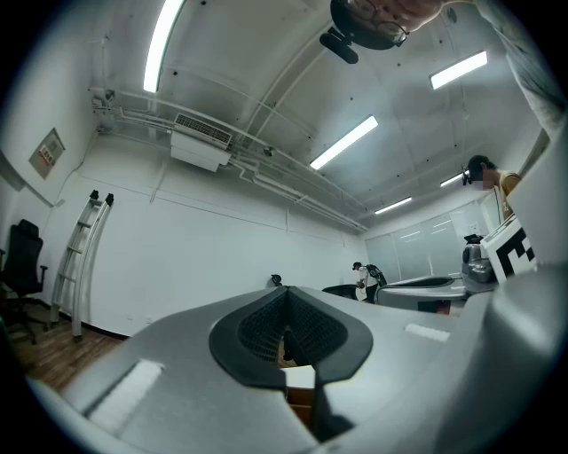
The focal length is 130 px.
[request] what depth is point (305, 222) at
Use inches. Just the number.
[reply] 315.1
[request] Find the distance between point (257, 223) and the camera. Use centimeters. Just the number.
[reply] 600.6
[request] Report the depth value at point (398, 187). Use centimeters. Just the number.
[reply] 842.3
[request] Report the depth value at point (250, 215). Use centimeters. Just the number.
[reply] 592.3
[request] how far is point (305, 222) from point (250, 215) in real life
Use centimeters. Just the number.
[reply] 346.8
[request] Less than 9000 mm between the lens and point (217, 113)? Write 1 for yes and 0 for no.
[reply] 1
